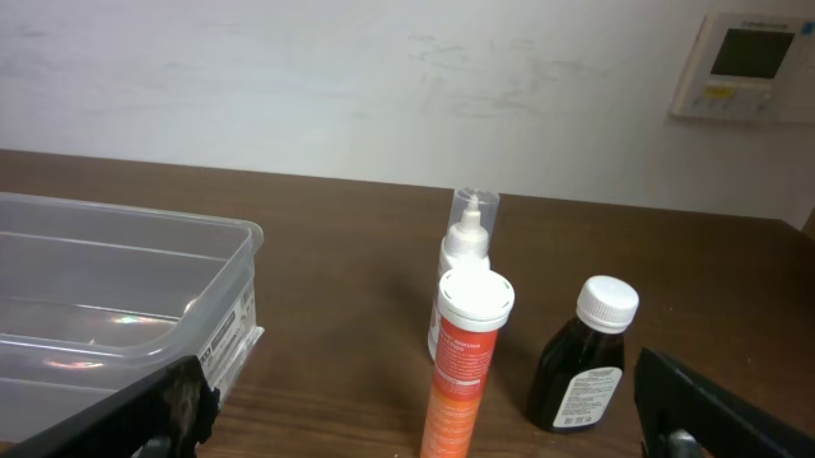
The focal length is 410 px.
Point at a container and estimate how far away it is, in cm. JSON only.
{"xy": [129, 291], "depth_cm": 33.1}
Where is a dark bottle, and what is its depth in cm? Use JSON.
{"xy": [578, 374], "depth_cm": 24.7}
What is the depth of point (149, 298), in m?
0.33
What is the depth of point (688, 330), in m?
0.38
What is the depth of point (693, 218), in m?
0.60
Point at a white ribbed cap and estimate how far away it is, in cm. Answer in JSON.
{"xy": [609, 299], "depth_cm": 22.8}
